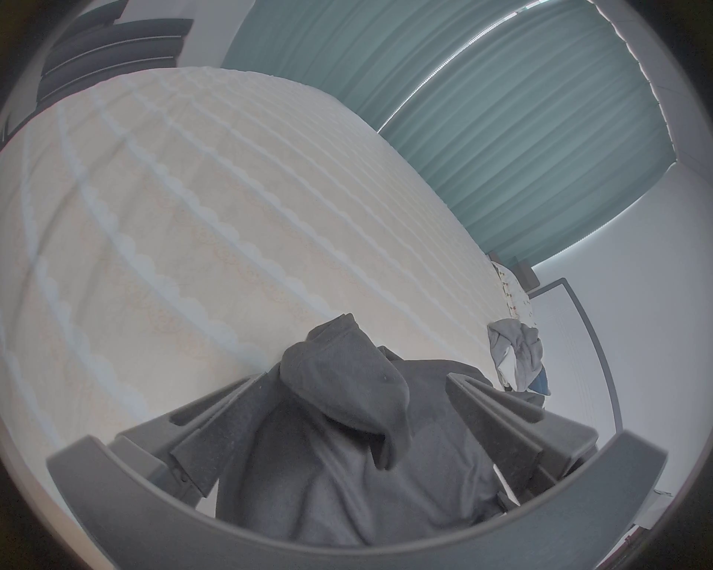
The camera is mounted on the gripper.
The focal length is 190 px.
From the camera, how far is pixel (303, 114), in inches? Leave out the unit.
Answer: 16
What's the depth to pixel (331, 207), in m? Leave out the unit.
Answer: 0.28
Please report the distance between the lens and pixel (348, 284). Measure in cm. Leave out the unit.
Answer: 23
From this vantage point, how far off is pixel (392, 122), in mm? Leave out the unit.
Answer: 1055
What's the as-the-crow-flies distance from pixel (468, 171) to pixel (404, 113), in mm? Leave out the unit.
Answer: 591
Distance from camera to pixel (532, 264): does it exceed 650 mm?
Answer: yes
